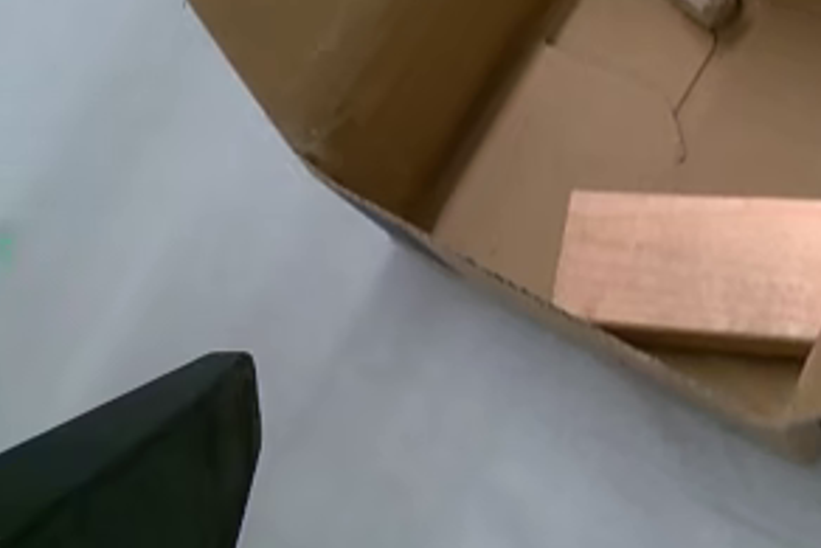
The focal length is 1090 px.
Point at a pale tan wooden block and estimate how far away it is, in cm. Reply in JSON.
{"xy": [718, 271], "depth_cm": 46.3}
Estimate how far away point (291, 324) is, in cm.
56.4
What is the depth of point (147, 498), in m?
0.082
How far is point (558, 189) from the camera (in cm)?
54.2
